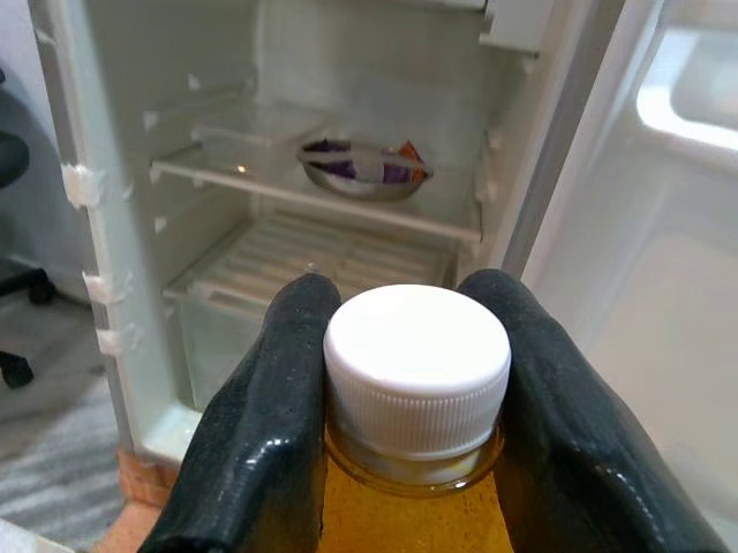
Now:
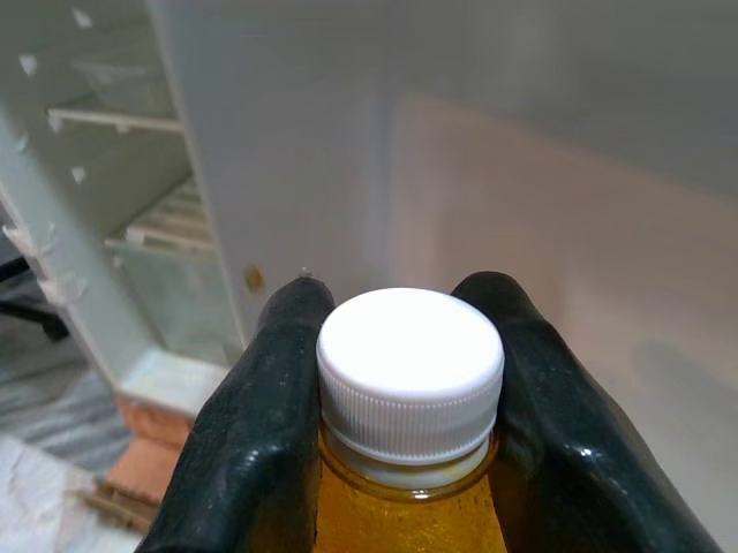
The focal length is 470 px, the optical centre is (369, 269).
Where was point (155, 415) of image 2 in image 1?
[164, 476]
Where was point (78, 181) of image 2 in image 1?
[158, 230]
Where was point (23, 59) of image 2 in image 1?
[147, 115]
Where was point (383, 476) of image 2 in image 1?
moved
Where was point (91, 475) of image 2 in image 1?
[68, 547]
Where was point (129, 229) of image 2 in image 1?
[197, 283]
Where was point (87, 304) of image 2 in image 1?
[136, 356]
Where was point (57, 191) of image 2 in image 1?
[141, 240]
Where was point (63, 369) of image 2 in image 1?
[27, 421]
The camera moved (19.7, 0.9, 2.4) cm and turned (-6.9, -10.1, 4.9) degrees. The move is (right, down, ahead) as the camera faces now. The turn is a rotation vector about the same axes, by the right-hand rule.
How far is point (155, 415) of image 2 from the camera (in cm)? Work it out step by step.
In image 1: (164, 476)
Lens distortion: small
Corrected for the turn = (164, 476) rotated by (6.9, 10.1, -4.9) degrees = (277, 414)
Disparity in x = 277 - 155 = 122 px
Pixels from centre = 277 - 369 = -92 px
Depth = (focal length × move right - pixels from centre × move ahead) / disparity = (470 × 19.7 - (-92) × 2.4) / 122 = (9259 - (-220.8)) / 122 = 9479.8 / 122 = 77.7 cm
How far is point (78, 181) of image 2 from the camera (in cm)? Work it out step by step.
In image 1: (158, 230)
Lens distortion: small
Corrected for the turn = (158, 230) rotated by (6.9, 10.1, -4.9) degrees = (244, 190)
Disparity in x = 244 - 78 = 166 px
Pixels from centre = 244 - 369 = -125 px
Depth = (focal length × move right - pixels from centre × move ahead) / disparity = (470 × 19.7 - (-125) × 2.4) / 166 = (9259 - (-300)) / 166 = 9559 / 166 = 57.6 cm
